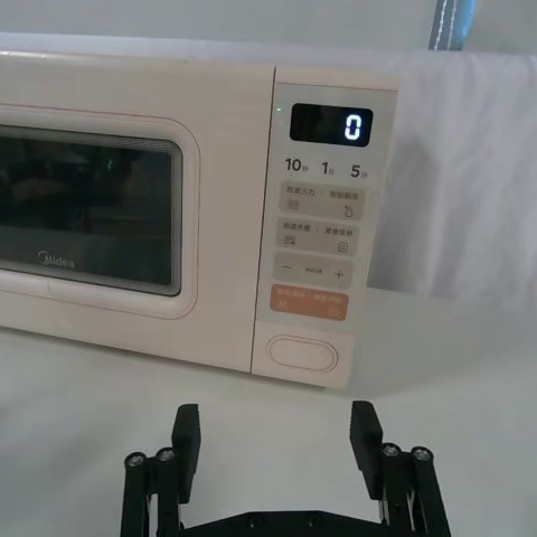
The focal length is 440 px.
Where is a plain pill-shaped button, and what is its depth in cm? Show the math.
Pixel: (303, 351)
Endpoints: (268, 348), (336, 358)
Apparent size = sqrt((336 - 268)**2 + (358 - 348)**2) = 69 px
Physical size ~ 5.6 cm
Distance = focal length * physical size / apparent size = 440 * 5.6 / 69 = 35.7 cm
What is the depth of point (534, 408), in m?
0.382
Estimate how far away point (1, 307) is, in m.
0.402
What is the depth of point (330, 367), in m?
0.357
